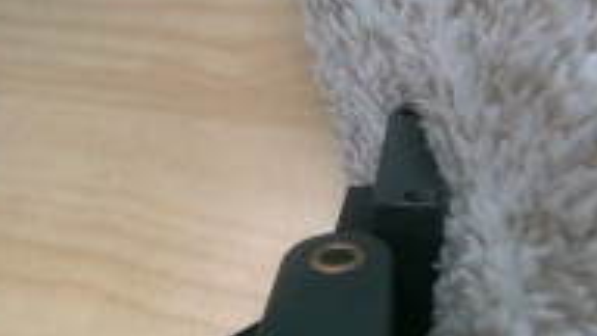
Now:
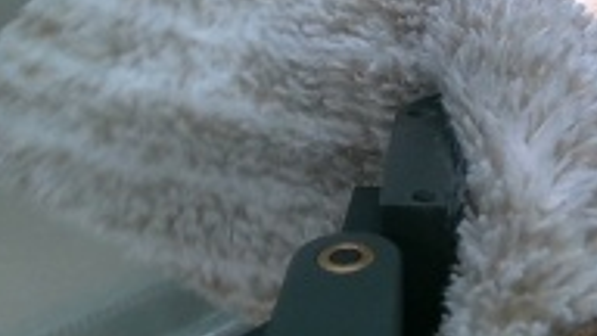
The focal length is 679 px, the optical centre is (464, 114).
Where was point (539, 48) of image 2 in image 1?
moved
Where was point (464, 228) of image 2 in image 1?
moved
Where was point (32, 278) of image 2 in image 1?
out of view
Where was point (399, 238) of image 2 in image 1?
on the gripper
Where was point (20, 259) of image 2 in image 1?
out of view
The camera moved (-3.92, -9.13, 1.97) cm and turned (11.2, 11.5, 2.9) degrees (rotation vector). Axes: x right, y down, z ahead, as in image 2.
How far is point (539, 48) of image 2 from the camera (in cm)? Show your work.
In image 1: it moved, so can't triangulate
Depth by eye ~ 9.4 cm
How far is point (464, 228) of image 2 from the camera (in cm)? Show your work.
In image 1: it moved, so can't triangulate
Depth by eye ~ 8.2 cm
